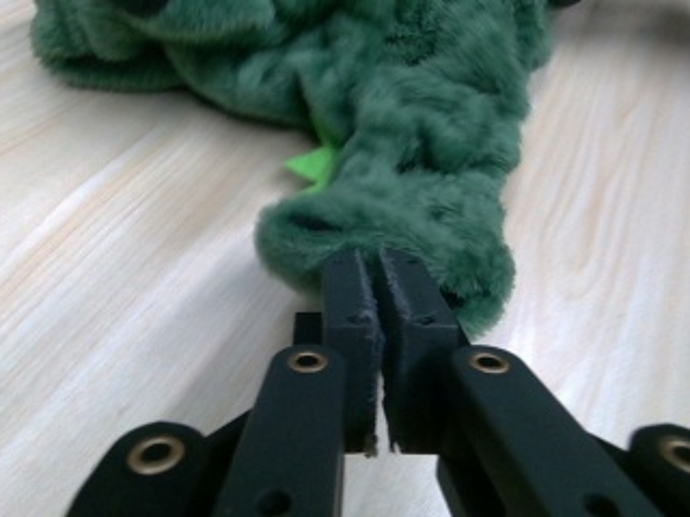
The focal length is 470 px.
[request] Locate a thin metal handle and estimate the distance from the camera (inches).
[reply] Not in view
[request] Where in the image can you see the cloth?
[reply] column 410, row 138
